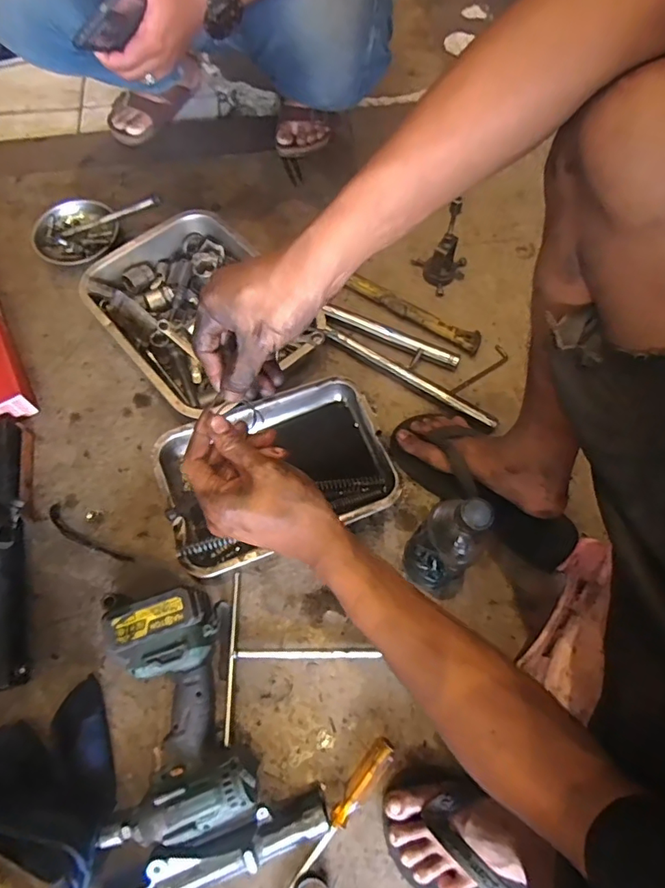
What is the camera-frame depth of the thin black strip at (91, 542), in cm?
66.7
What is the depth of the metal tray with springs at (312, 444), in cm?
68.1
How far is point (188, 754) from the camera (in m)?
0.516
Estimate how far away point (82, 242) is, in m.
0.862
